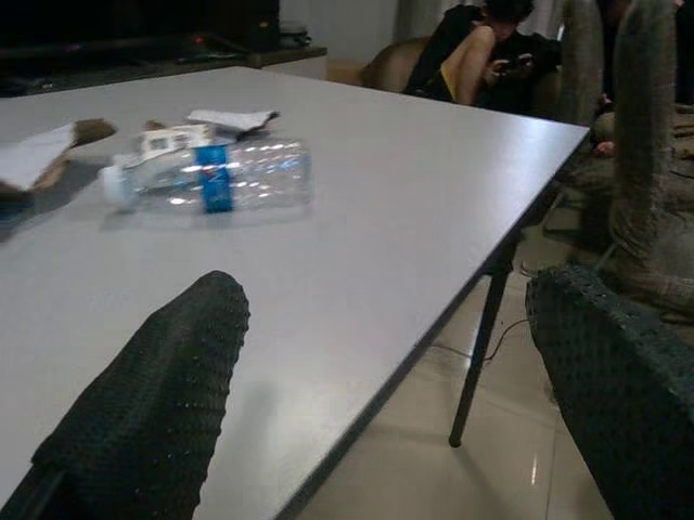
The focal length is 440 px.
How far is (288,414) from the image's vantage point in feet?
0.61

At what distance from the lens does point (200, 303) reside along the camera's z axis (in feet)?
0.27

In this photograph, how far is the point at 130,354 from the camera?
0.07 metres

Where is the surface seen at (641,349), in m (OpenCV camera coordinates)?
(0.044, 0.014, 0.065)

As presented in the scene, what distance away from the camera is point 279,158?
0.34 metres

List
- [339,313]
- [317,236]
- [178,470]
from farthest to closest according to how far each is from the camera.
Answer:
[317,236] > [339,313] > [178,470]

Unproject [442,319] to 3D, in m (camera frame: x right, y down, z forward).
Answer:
(0.055, 0.035, 0.255)

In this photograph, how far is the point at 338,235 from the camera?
31.9cm

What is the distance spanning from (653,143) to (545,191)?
507 mm

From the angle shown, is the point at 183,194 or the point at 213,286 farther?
the point at 183,194

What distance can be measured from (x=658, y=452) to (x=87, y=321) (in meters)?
0.25

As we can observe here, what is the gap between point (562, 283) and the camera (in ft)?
0.29

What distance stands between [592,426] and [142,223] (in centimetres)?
32.0

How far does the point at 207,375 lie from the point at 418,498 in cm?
92.9

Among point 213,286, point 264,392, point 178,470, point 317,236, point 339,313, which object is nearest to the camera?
point 178,470

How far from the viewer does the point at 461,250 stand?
30.7cm

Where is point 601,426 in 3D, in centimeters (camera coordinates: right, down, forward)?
(4.2, 2.8, 7.3)

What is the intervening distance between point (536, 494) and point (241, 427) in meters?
0.93

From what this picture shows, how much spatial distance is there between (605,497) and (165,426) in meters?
0.07

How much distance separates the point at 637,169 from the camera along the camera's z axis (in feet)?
2.62

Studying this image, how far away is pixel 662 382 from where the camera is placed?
6.0cm

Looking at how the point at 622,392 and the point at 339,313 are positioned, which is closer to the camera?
the point at 622,392
